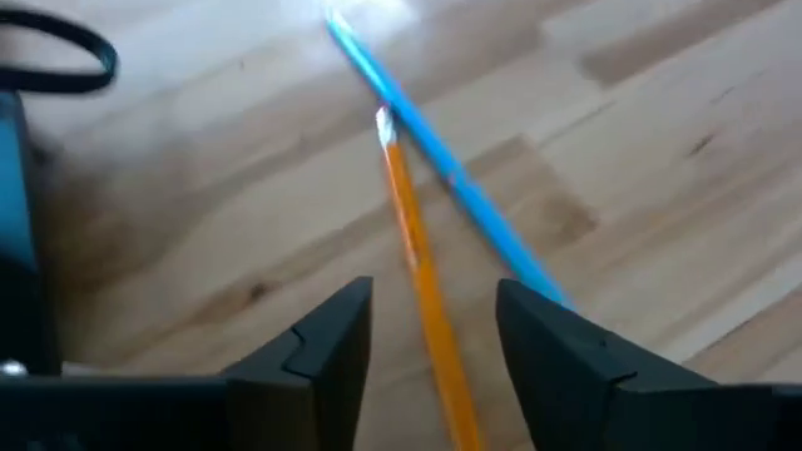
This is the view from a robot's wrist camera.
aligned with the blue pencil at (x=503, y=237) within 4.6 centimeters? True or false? True.
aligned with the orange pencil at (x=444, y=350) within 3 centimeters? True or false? True.
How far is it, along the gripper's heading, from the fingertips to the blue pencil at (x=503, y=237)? ~23 millimeters.
